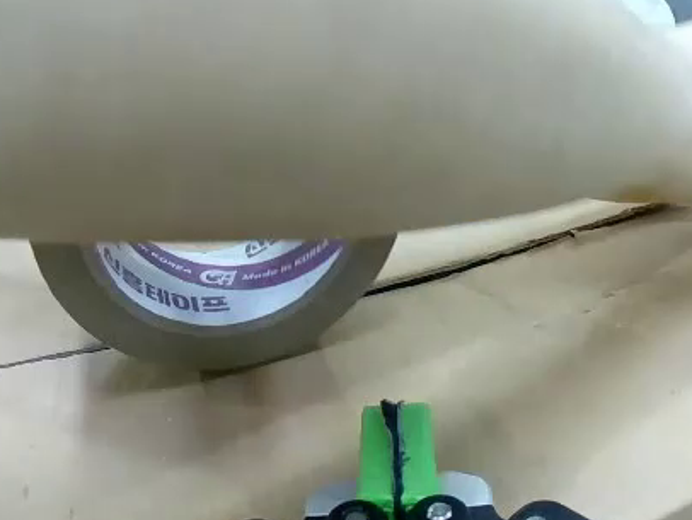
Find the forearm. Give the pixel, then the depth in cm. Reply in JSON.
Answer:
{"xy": [239, 40], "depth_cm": 8.9}

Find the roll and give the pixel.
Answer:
[212, 297]

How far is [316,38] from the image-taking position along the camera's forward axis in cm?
9.5

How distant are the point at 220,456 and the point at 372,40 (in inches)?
4.89

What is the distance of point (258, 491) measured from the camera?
0.523ft

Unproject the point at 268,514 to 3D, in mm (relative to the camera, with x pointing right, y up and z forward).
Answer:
(-21, -67, 153)

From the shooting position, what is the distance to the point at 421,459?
0.130 metres

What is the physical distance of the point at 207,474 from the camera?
165mm

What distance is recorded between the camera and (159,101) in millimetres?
89

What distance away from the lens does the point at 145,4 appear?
0.267ft

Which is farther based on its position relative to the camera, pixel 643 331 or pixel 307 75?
pixel 643 331

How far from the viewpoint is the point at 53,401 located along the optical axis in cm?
19.2

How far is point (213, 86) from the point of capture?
3.59 inches

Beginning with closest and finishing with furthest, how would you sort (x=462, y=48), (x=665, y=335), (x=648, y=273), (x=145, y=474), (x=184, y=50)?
(x=184, y=50), (x=462, y=48), (x=145, y=474), (x=665, y=335), (x=648, y=273)

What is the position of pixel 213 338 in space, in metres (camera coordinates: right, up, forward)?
(-0.041, -0.024, 0.188)

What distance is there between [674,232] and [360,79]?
0.193 meters

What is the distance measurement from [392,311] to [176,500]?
0.323 feet

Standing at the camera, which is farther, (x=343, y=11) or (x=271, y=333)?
(x=271, y=333)
